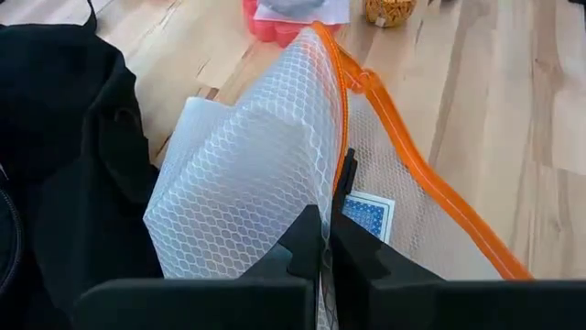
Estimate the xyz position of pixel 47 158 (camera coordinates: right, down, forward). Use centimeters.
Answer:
(-20.1, -0.8, 23.7)

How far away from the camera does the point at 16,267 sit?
18.4 cm

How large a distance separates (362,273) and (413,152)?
0.234 metres

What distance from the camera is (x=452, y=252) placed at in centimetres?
23.2

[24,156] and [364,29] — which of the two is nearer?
[24,156]

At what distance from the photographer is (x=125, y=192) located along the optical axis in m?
0.210

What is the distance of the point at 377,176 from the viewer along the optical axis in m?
0.265

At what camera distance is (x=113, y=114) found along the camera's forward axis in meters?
0.235

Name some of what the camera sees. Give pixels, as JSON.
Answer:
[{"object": "mesh pouch", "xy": [257, 174]}]

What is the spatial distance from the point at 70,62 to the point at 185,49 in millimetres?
131

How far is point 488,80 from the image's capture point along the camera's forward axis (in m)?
0.317

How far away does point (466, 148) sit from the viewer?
0.907 feet

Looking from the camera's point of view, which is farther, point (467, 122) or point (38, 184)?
point (467, 122)

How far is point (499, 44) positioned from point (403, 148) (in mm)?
199

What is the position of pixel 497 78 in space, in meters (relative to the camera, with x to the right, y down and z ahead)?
(0.219, -0.097, 0.318)

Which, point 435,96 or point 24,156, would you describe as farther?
point 435,96

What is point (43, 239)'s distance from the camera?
198 millimetres

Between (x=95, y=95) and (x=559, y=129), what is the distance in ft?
1.396
